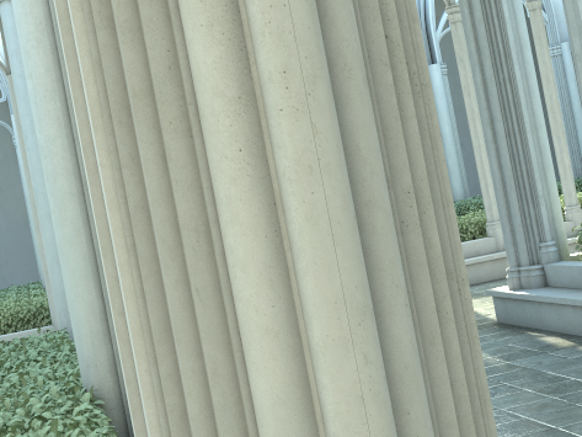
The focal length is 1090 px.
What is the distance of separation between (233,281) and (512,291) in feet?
31.8

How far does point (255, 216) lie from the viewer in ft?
6.46

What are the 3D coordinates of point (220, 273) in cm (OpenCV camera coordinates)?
(-13, 10, 202)

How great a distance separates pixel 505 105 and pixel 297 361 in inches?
381

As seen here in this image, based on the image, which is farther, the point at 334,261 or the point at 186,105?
the point at 186,105

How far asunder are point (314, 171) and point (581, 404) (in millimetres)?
6071

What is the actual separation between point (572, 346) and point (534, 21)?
26.7ft

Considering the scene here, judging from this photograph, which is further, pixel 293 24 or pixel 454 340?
pixel 454 340

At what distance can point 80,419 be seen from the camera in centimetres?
491

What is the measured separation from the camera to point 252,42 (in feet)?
6.38

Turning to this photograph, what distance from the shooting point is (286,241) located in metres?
1.97

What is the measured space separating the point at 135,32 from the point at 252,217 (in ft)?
1.40

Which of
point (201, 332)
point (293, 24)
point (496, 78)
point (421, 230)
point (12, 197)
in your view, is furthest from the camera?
point (12, 197)

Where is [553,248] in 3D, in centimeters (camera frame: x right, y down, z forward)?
(264, 30, 1121)

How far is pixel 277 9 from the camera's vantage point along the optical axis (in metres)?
1.90

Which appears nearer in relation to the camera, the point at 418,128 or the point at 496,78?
the point at 418,128

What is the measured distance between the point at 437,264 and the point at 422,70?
0.40m

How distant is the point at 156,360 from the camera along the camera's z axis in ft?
6.91

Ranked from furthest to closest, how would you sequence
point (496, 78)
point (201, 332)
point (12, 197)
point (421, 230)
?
point (12, 197)
point (496, 78)
point (421, 230)
point (201, 332)

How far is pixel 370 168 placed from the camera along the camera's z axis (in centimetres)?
203

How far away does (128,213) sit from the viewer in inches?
82.7

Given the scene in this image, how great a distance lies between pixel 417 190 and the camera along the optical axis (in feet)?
7.15

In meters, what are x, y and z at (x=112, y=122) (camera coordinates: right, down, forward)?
(-0.35, -0.19, 2.10)
